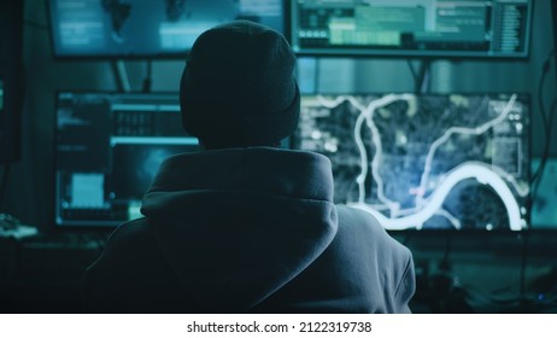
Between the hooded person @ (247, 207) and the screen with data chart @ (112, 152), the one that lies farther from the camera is the screen with data chart.
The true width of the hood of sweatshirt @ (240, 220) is 0.29 m.
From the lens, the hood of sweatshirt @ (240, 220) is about 1.75 m away.
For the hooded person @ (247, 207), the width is 0.47 m.
